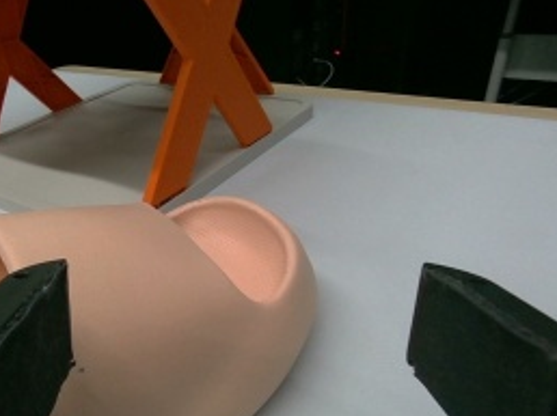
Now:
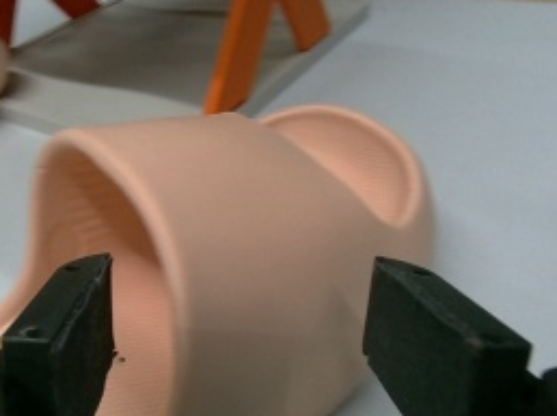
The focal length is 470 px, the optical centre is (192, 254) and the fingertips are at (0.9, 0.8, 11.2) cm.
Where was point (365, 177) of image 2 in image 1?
[261, 260]
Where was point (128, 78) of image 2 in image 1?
[88, 165]
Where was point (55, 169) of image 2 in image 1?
out of view
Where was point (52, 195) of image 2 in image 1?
out of view
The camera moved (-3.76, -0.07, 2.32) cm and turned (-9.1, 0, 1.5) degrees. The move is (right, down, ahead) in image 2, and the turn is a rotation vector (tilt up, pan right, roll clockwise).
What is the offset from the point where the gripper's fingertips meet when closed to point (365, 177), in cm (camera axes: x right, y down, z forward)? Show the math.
Same point in image 1: (261, 260)
Lens distortion: small
With the camera's turn undone = (261, 260) rotated by (9.1, 0, -1.5) degrees = (261, 183)
Shift in x = 261 − 365 = -104 px
Pixels from centre = 261 − 192 = 69 px
Depth = (focal length × move right − pixels from centre × move ahead) / shift = (470 × (-3.76) − 69 × 2.32) / (-104) = (-1767.2 − 160.08) / (-104) = -1927.28 / (-104) = 18.5 cm
Right of the camera = (x − centre x) × depth / focal length = (365 − 192) × 18.5 / 470 = 6.8 cm
Down from the camera = (y − centre y) × depth / focal length = (177 − 254) × 18.5 / 470 = -3.0 cm
Offset = (right, down, depth) − fingertips = (6.8, -3.0, 18.5) − (0.9, 0.8, 11.2) = (5.9, -3.8, 7.3) cm
Between the fingers? no
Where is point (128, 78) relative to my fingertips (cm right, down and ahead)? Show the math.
Same point in image 1: (88, 165)
Lens distortion: small
With the camera's turn undone = (88, 165) rotated by (9.1, 0, -1.5) degrees = (80, 88)
Shift in x = 80 − 128 = -48 px
Pixels from centre = 80 − 192 = -112 px
Depth = (focal length × move right − pixels from centre × move ahead) / shift = (470 × (-3.76) − (-112) × 2.32) / (-48) = (-1767.2 − (-259.84)) / (-48) = -1507.36 / (-48) = 31.4 cm
Right of the camera = (x − centre x) × depth / focal length = (128 − 192) × 31.4 / 470 = -4.3 cm
Down from the camera = (y − centre y) × depth / focal length = (78 − 254) × 31.4 / 470 = -11.8 cm
Offset = (right, down, depth) − fingertips = (-4.3, -11.8, 31.4) − (0.9, 0.8, 11.2) = (-5.2, -12.6, 20.2) cm
Between the fingers? no
